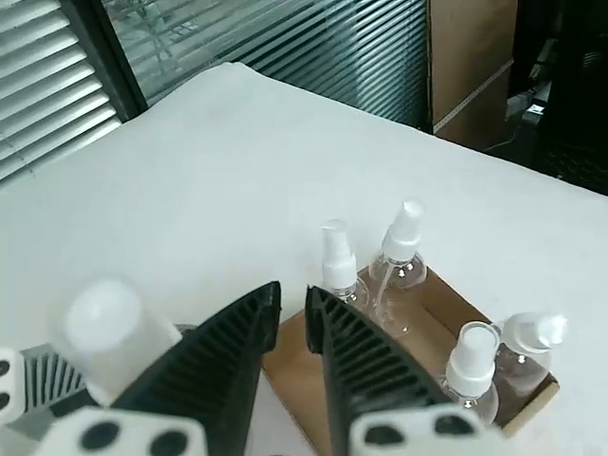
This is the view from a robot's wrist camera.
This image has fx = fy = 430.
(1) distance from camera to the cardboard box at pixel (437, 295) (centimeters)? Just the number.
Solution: 36.0
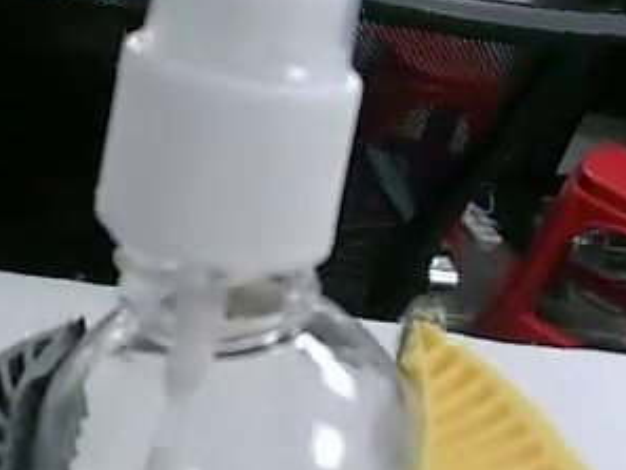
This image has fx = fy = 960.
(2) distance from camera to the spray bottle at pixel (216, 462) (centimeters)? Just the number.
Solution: 9.3
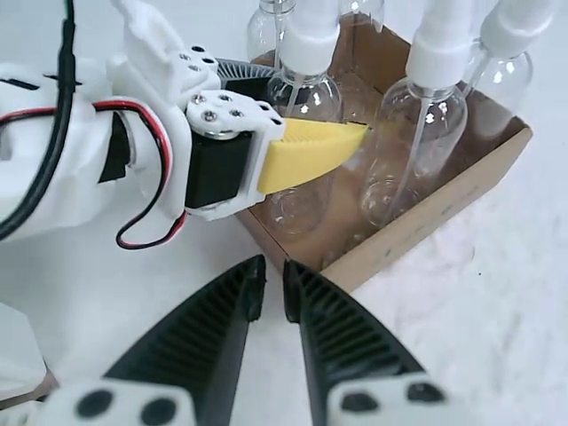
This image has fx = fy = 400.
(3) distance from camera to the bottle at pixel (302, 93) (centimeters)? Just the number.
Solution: 18.2
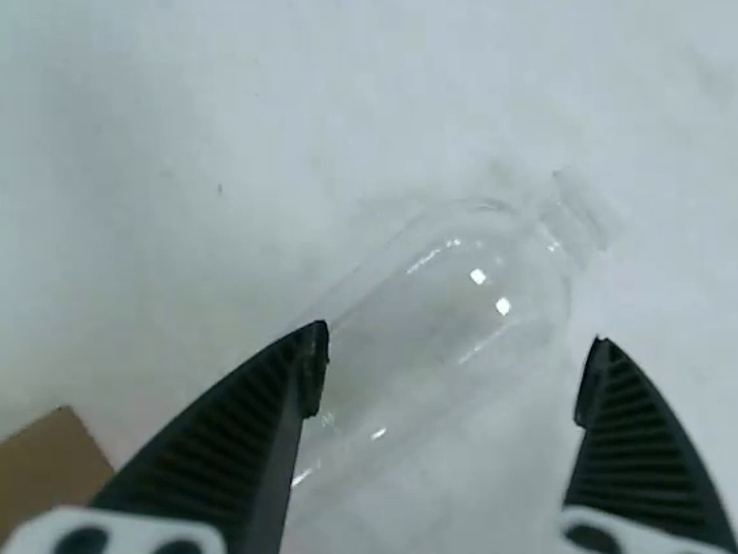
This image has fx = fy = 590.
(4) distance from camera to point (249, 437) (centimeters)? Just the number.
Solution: 10.0
